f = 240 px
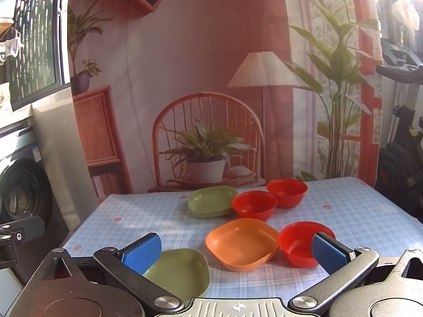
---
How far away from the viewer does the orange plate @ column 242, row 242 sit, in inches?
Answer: Roughly 20.3 inches.
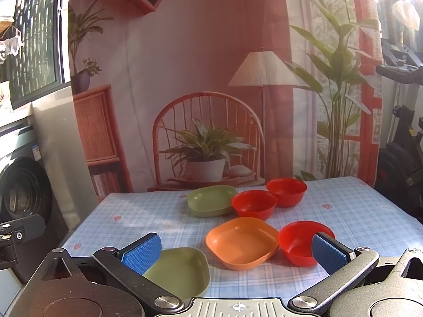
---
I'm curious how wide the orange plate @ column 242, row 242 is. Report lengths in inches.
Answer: Roughly 5.5 inches.
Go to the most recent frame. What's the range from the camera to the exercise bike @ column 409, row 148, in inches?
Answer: Roughly 29.3 inches.
